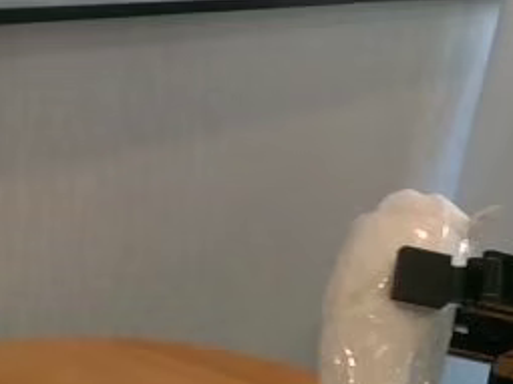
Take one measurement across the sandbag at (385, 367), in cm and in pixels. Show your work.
Real size: about 4.1 cm
Endpoints: (321, 354), (439, 378)
Apparent size = sqrt((439 - 321)^2 + (378 - 354)^2) = 120 px
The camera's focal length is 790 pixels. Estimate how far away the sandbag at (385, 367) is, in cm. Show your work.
Distance from the camera = focal length * real size / apparent size = 790 * 4.1 / 120 = 27.0 cm
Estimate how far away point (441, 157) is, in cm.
124.5
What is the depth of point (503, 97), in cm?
125.2
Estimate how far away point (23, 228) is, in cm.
64.6
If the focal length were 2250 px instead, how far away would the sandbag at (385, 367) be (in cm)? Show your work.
Distance from the camera = focal length * real size / apparent size = 2250 * 4.1 / 120 = 76.9 cm
